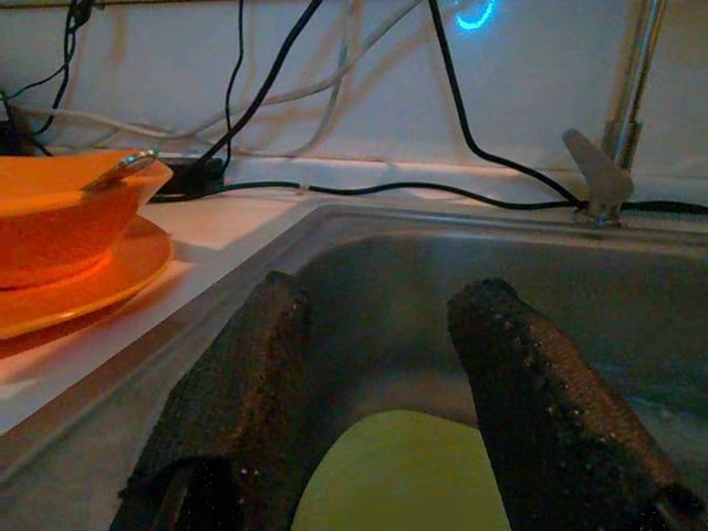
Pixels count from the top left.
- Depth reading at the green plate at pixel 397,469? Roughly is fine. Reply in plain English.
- The scene depth at the green plate at pixel 397,469 is 13 inches.
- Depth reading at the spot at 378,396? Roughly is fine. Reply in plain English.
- The scene depth at the spot at 378,396 is 15 inches.
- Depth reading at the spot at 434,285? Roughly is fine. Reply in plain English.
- The scene depth at the spot at 434,285 is 15 inches.
